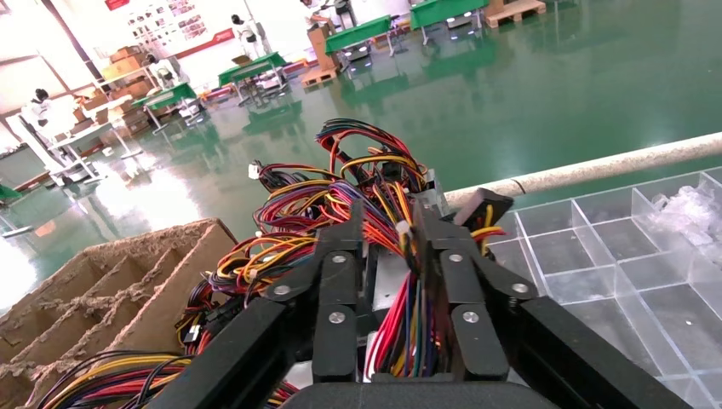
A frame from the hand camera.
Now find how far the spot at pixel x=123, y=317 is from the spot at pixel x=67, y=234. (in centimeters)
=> 435.1 cm
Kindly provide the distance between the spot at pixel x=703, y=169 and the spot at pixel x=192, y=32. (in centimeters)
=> 769.3 cm
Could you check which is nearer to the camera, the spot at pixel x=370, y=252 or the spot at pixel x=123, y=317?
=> the spot at pixel x=370, y=252
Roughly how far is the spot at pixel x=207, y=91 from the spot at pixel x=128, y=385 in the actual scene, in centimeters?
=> 778.0 cm
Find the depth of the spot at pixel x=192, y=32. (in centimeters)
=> 659.6 cm
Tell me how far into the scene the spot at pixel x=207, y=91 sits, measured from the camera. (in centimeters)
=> 709.5 cm
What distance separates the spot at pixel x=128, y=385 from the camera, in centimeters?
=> 24.7 cm
